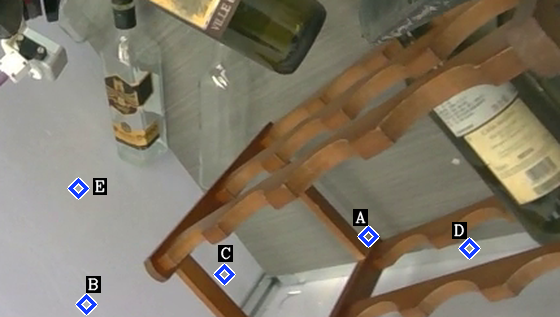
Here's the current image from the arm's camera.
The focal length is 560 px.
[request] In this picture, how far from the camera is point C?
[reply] Roughly 0.925m.
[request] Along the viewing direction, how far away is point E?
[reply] Roughly 0.786m.
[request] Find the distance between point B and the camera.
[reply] Roughly 0.750m.
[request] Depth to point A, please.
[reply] Roughly 0.783m.
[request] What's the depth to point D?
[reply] Roughly 0.714m.
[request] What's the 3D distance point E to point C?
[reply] Roughly 0.280m.
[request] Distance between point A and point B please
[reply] Roughly 0.389m.
